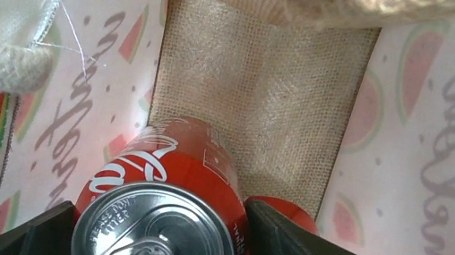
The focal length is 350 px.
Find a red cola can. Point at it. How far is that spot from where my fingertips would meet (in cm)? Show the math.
Where the fingertips would meet: pixel (160, 208), depth ≈ 14.9 cm
Red cola can: pixel (158, 242), depth ≈ 10.7 cm
Ahead = object depth − fingertip depth = 10.7 − 14.9 = -4.2 cm
Right of the fingertips ≈ 0.1 cm
Down from the fingertips ≈ 0.5 cm
Distance = √(ahead² + right² + down²) = √((-4.2)² + 0.1² + 0.5²) = 4.2 cm
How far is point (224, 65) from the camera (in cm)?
20.2
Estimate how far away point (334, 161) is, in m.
0.20
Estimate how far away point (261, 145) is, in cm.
21.0
